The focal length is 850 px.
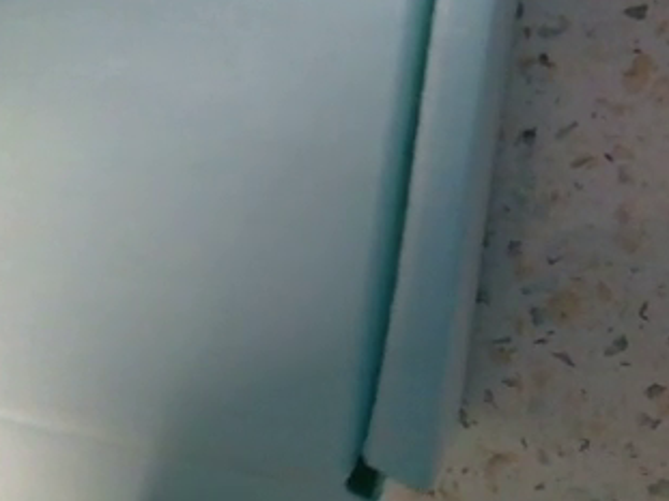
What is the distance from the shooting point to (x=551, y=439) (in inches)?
4.74

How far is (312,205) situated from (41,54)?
0.129 ft

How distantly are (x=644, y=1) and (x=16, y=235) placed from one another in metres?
0.090

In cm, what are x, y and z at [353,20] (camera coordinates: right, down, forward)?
(0.2, -2.5, 9.3)

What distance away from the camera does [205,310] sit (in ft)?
0.316

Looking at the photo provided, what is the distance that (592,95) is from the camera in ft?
0.396

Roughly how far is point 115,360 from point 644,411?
7.2cm

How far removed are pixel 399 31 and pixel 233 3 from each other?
20mm

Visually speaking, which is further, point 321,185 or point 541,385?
point 541,385

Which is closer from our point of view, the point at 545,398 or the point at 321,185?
the point at 321,185

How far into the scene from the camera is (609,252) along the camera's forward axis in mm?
119

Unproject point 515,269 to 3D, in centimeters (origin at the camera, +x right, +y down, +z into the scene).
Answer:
(2.6, 0.3, 12.3)

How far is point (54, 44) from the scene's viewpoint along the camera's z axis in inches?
4.04

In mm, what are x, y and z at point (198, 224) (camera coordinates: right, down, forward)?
(-16, -3, 97)

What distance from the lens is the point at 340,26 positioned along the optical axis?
94mm

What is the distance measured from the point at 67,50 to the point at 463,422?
7.5 centimetres

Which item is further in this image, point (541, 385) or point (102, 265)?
point (541, 385)

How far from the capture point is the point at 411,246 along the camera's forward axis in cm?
9.1

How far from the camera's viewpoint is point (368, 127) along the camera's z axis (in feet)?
0.303

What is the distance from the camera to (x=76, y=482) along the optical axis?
101 mm

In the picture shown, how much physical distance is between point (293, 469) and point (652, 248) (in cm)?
6.0
